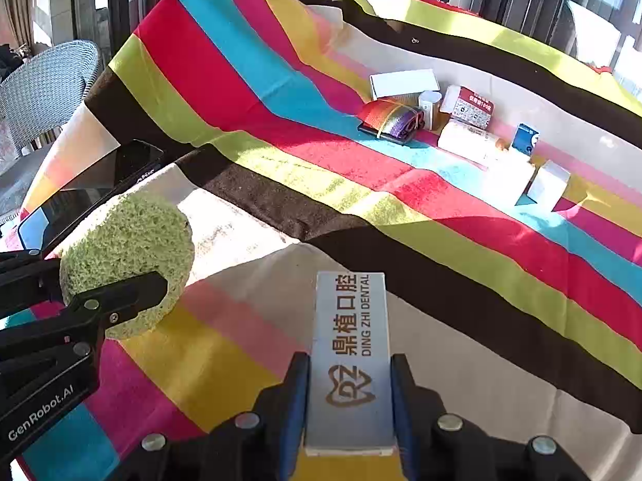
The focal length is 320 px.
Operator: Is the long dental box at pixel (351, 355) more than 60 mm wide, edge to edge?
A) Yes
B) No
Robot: B
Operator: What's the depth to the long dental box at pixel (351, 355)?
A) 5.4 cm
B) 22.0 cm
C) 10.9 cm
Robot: C
